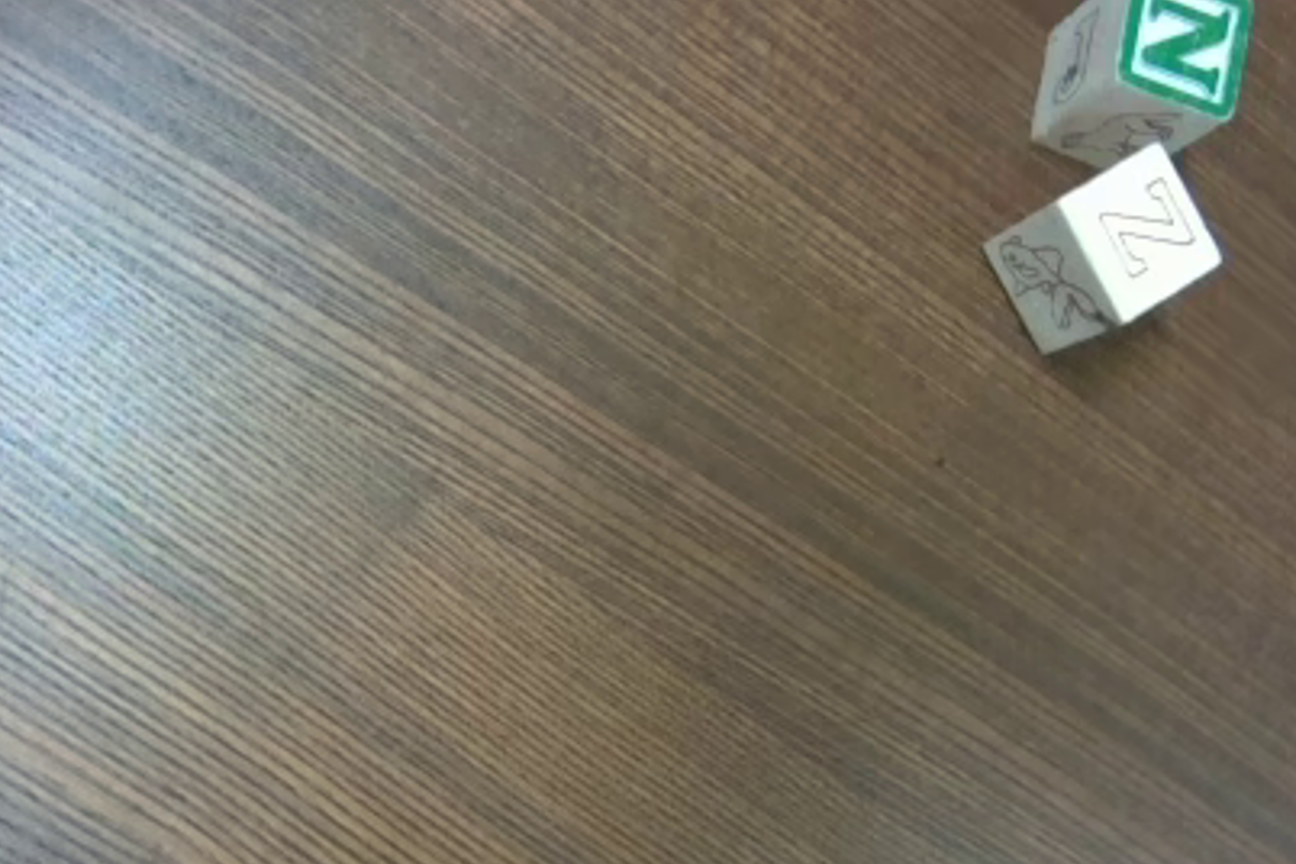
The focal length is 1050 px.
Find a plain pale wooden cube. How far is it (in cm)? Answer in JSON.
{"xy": [1113, 249], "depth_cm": 22.4}
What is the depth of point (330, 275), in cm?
22.5
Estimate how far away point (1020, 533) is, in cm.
25.1
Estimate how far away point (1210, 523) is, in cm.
26.1
